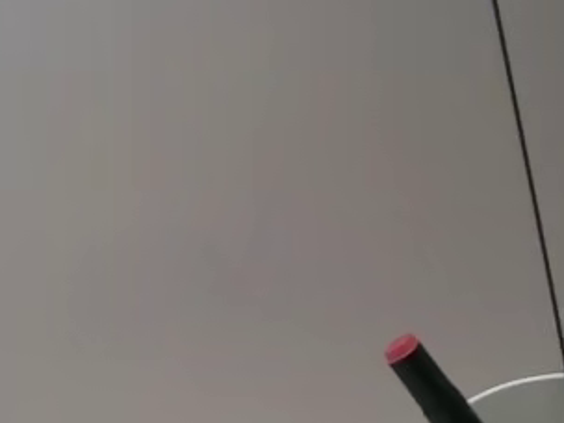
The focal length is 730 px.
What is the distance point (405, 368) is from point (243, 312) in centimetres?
11.7

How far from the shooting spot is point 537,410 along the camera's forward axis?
0.998 ft

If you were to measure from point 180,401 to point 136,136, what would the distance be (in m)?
0.13

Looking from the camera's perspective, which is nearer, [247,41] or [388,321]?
[247,41]

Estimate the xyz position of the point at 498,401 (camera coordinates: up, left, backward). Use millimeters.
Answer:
(-81, -91, -303)

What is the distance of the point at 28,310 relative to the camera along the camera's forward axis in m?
0.32

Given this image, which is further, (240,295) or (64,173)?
(240,295)

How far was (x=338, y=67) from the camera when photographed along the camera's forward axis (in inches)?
15.62

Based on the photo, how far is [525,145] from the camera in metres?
0.47

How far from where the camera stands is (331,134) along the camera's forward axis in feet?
1.30

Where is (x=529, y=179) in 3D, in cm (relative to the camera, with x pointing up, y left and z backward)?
(2.1, -16.2, -48.1)

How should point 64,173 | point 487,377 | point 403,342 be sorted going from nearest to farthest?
point 403,342 → point 64,173 → point 487,377

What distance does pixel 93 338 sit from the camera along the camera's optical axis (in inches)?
13.10

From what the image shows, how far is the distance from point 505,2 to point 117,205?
0.27m

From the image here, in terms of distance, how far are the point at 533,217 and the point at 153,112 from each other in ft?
0.88

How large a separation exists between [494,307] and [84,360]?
0.869 feet

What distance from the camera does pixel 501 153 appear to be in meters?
0.46

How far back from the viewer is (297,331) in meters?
0.39

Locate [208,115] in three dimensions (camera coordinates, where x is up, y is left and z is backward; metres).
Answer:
(0.046, 0.035, -0.359)

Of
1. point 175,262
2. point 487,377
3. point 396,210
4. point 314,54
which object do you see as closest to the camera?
point 175,262

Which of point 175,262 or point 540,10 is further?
point 540,10

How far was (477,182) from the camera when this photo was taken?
0.45 meters

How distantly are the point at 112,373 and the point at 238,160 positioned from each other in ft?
0.39
